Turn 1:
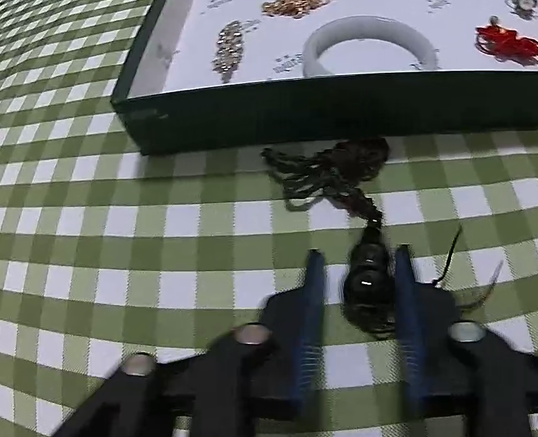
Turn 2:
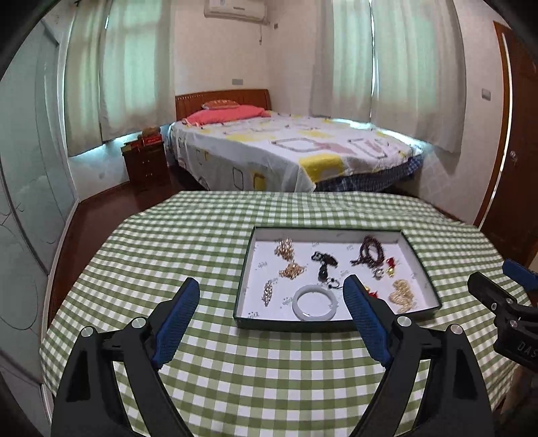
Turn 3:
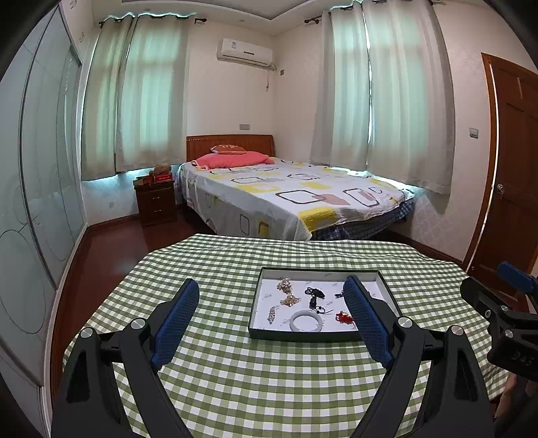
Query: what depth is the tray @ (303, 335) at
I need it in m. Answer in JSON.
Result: {"value_m": 0.343}
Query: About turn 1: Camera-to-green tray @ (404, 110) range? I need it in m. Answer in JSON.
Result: {"value_m": 0.142}
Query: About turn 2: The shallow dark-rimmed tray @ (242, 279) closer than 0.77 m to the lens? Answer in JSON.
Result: {"value": true}
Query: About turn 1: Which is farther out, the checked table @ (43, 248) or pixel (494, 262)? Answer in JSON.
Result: {"value": "checked table @ (43, 248)"}
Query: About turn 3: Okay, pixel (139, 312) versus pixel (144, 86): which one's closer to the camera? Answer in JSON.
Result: {"value": "pixel (139, 312)"}
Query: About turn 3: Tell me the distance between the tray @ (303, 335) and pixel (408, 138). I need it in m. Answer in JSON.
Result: {"value_m": 1.843}
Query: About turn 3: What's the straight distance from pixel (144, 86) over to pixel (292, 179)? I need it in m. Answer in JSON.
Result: {"value_m": 2.107}
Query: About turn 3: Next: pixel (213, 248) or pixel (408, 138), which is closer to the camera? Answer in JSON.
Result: {"value": "pixel (213, 248)"}
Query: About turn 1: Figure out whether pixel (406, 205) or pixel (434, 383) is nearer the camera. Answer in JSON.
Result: {"value": "pixel (434, 383)"}
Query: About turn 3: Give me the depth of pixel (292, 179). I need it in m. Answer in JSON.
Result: {"value_m": 1.539}
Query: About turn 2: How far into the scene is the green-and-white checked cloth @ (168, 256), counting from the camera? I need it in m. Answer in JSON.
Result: {"value_m": 0.393}
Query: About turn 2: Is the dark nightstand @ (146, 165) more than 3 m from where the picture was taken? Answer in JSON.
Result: {"value": false}
